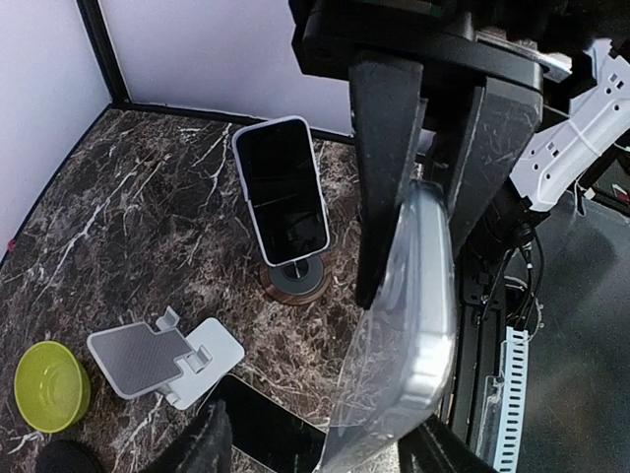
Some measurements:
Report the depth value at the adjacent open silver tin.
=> I can't tell, because I don't see any adjacent open silver tin.
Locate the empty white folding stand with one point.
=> <162, 360>
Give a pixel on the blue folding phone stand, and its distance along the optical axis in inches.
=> I can't see the blue folding phone stand here.
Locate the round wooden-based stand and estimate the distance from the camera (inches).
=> <293, 279>, 16.7 inches
